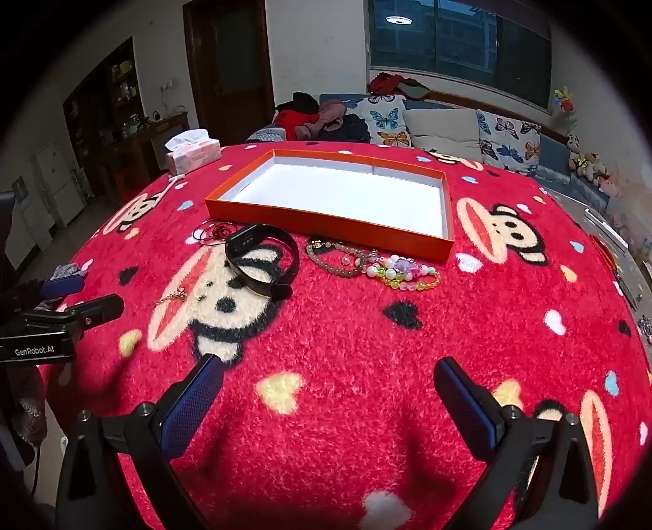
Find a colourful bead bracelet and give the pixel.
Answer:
(404, 273)

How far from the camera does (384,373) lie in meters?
0.160

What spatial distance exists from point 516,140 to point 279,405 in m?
2.153

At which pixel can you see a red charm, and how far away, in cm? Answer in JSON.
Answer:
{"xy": [216, 232], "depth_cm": 27.3}

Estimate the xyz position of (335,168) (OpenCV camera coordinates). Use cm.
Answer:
(1.6, -19.3, 39.4)

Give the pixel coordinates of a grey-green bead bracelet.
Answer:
(336, 255)

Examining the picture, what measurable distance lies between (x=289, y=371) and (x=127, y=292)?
0.720ft

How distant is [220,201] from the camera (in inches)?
10.98

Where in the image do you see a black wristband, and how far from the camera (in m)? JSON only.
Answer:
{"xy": [261, 261], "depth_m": 0.245}

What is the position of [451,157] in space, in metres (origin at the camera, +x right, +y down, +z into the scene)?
(0.284, -0.283, 0.470)

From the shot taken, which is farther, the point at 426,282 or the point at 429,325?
the point at 426,282

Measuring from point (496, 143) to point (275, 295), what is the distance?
1973mm

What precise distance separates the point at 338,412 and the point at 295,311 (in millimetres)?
88

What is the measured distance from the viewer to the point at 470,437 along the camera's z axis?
66mm

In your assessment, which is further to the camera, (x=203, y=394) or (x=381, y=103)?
(x=381, y=103)

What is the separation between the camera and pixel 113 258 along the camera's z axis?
27.3cm

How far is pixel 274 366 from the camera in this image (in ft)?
0.546

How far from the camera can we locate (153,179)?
2.334 metres

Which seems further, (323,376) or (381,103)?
(381,103)

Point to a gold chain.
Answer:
(177, 294)

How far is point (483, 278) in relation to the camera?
22.0 cm

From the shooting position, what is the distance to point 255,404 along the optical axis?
147 mm
